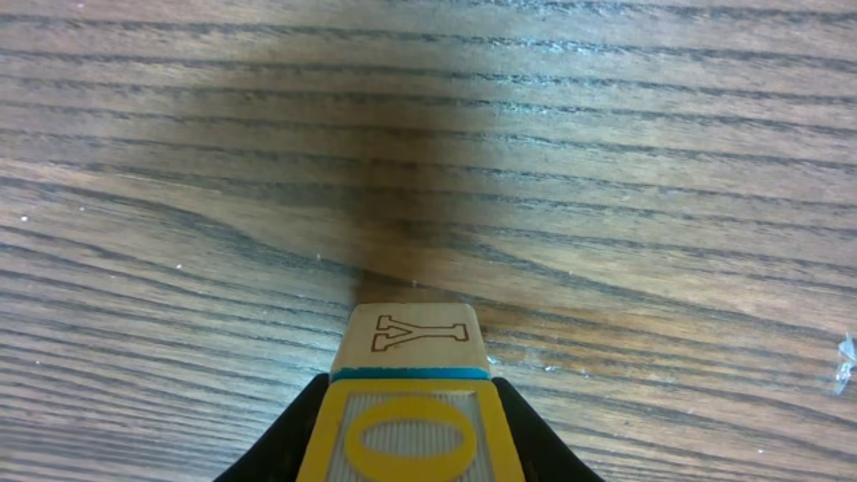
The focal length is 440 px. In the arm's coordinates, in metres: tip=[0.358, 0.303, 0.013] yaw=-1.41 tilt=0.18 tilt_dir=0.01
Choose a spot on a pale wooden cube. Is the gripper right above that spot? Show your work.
Pale wooden cube: at (409, 340)
Where the gripper would land: (422, 356)
Gap right in the image ≈ -0.003 m
Gap up in the image ≈ 0.016 m
Image right, in the arm's axes = (cos(yaw), sin(yaw)) = (cos(-1.41), sin(-1.41)) = (0.160, -0.987)
Image up, in the arm's axes = (-sin(yaw), cos(yaw)) = (0.987, 0.160)
Move = gap right · image right + gap up · image up = -0.003 · (0.160, -0.987) + 0.016 · (0.987, 0.160) = (0.015, 0.006) m
Goal = tip + move = (0.358, 0.303) + (0.015, 0.006) = (0.373, 0.309) m
Length of the move = √(0.015² + 0.006²) = 0.016 m
Lined up (within 0.02 m)? 0.016 < 0.02, so yes
